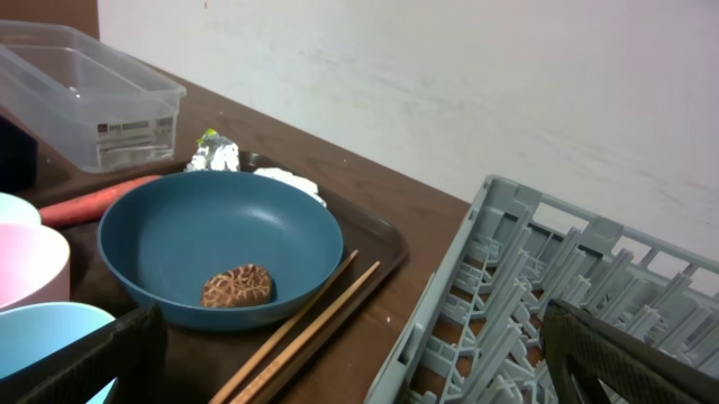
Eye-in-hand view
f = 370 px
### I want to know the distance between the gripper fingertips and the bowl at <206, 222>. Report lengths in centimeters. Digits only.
33.0

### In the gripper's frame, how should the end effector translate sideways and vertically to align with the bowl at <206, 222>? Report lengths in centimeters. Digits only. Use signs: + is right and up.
-16.0, -11.0

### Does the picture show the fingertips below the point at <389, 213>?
yes

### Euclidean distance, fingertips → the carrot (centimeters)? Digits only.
35.9

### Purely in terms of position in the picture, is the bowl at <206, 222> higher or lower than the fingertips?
higher

